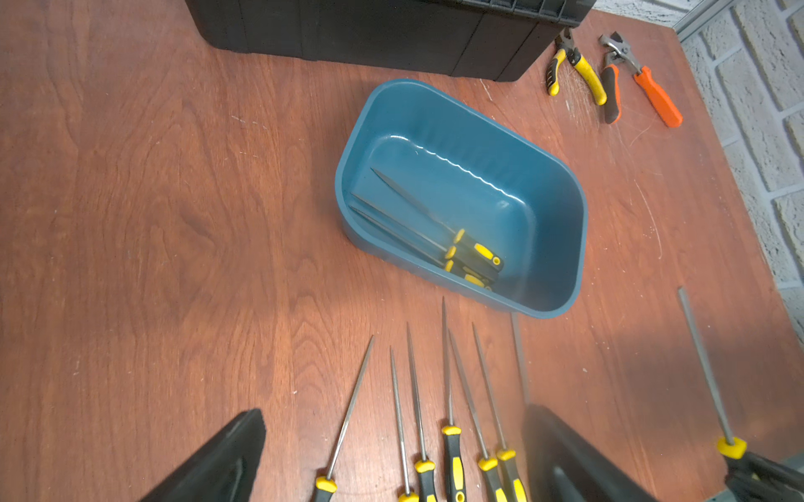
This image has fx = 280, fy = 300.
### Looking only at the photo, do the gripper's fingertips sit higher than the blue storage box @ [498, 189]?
no

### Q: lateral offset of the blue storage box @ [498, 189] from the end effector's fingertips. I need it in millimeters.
right by 125 millimeters

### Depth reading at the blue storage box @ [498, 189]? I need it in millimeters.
346 millimeters

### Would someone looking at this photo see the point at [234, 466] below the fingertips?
yes

